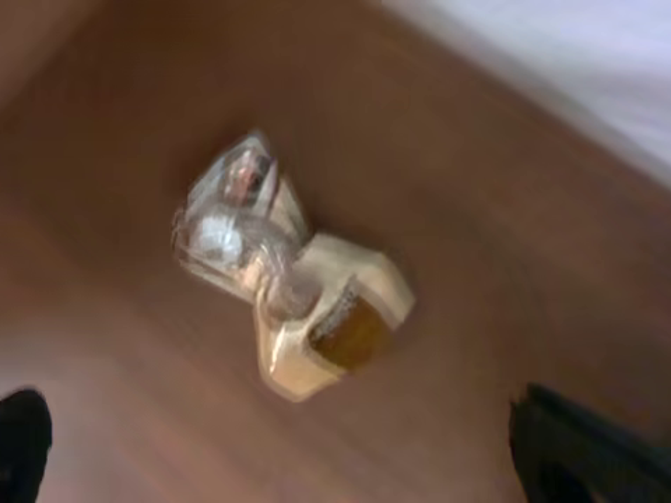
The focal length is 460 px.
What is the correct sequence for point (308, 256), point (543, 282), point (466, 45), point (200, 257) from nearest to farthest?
1. point (200, 257)
2. point (308, 256)
3. point (543, 282)
4. point (466, 45)

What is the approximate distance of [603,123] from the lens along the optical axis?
0.472 metres

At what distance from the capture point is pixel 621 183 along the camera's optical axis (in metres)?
0.481

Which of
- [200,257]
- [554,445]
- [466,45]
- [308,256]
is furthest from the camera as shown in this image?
[466,45]

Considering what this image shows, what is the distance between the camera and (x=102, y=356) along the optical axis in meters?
0.391

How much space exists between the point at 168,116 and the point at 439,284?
1.035 feet

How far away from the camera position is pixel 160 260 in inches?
16.33

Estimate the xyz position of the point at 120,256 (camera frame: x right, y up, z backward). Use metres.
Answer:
(-0.203, -0.005, -0.412)

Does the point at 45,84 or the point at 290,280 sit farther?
the point at 45,84

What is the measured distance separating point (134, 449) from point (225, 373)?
0.330ft

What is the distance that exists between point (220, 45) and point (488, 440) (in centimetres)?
46.7

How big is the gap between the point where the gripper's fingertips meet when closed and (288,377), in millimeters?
303

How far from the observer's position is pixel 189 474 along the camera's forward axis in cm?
37.9

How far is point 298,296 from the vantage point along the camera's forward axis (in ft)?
1.269

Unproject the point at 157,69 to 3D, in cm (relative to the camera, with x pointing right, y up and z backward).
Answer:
(-18.6, 19.0, -45.7)

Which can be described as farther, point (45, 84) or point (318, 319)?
point (45, 84)

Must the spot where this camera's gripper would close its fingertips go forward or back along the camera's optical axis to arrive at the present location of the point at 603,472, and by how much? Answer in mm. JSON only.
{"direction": "back", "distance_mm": 20}

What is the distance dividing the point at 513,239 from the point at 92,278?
40.3cm

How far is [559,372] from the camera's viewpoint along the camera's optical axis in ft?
1.419

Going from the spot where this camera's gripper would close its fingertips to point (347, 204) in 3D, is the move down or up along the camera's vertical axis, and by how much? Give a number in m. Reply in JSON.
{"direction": "up", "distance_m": 0.079}

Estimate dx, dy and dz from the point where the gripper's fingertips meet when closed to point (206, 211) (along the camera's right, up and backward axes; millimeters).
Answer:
(-104, 69, -294)

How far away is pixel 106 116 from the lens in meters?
0.440

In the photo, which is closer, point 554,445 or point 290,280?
point 554,445

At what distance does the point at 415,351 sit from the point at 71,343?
31.4 centimetres

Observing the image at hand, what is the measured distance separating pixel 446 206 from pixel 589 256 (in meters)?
0.145

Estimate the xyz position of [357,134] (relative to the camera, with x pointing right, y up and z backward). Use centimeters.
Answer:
(2.1, 11.8, -46.3)

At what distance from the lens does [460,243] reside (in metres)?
0.450
